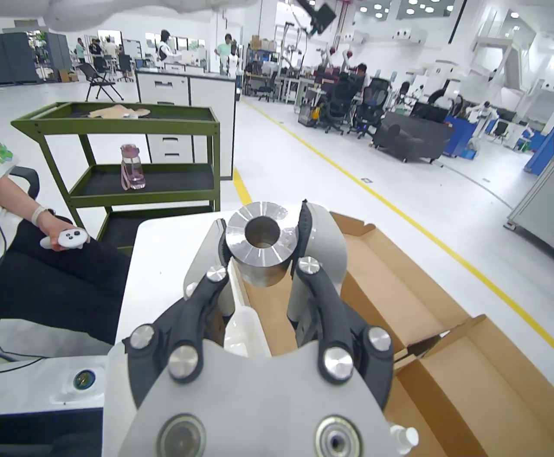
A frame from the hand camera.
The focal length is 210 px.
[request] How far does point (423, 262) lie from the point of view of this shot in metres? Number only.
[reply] 1.38
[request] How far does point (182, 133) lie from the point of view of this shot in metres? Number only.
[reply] 0.80
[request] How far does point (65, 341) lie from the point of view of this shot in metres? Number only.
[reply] 0.82
